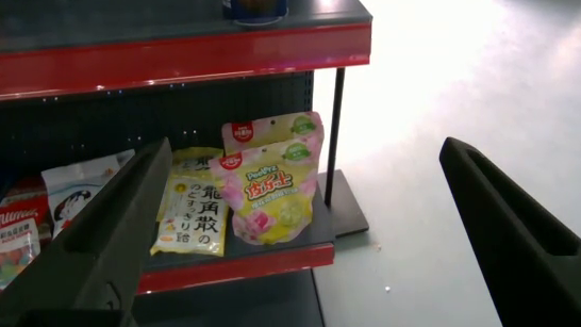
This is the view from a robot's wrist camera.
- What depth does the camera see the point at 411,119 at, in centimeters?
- Roughly 192.9 cm from the viewpoint.
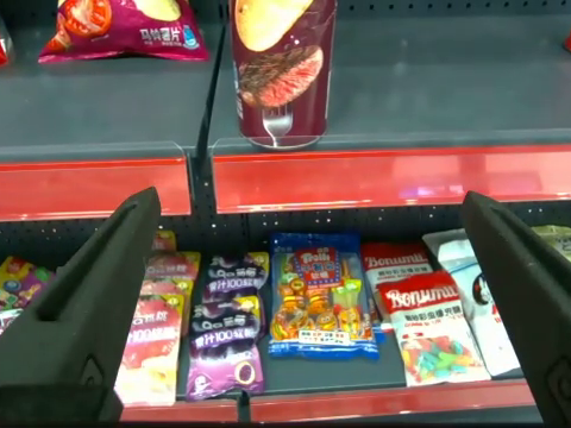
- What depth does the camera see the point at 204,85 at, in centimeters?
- Roughly 35.3 cm from the viewpoint.
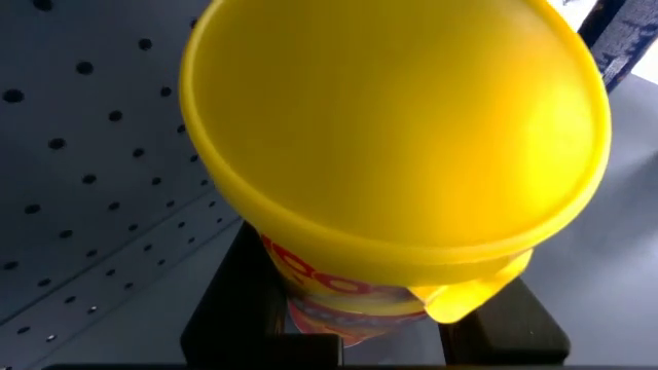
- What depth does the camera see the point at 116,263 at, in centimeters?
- Roughly 22.2 cm from the viewpoint.
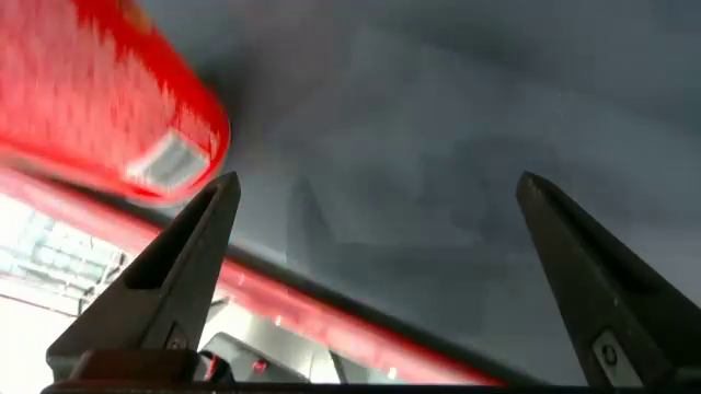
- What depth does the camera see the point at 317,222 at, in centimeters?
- Roughly 16.8 cm from the viewpoint.
